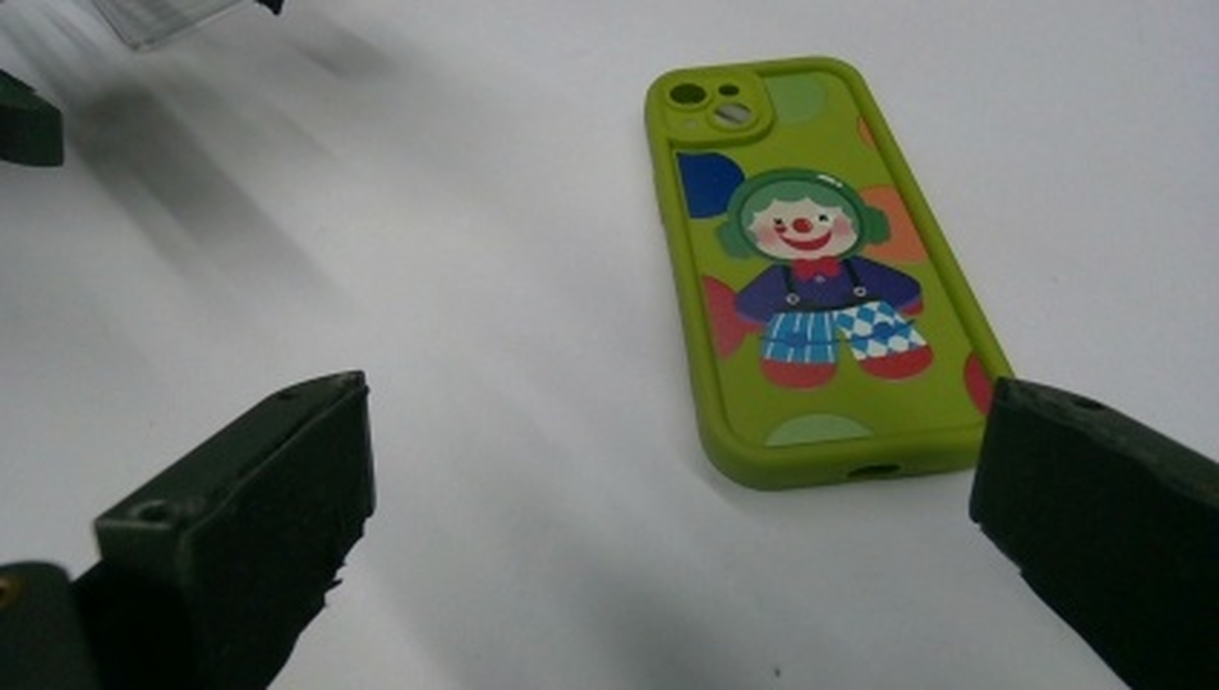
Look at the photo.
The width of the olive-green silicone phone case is 0.075 m.
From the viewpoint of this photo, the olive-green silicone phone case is 0.153 m away.
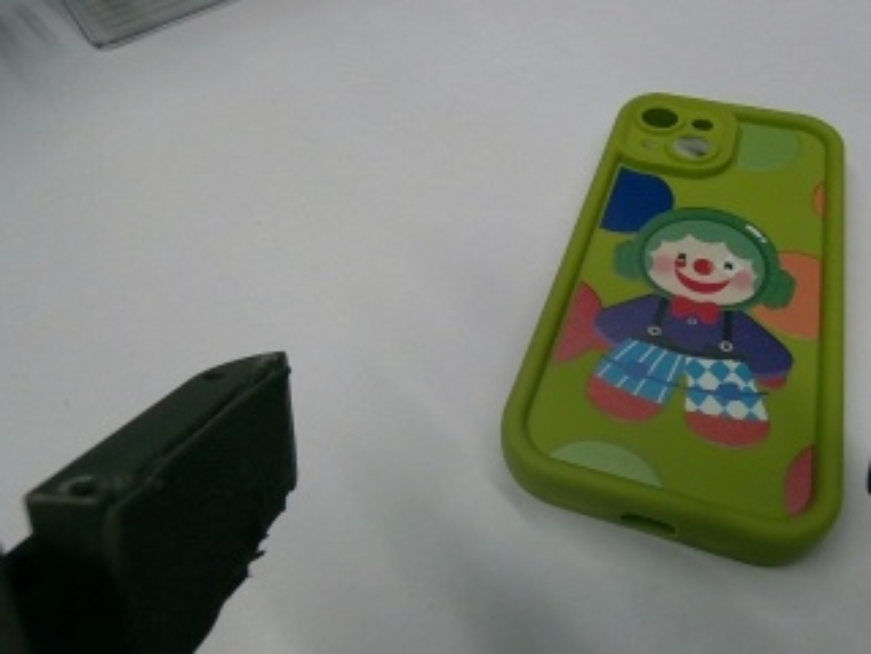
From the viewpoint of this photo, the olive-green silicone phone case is 0.137 m away.
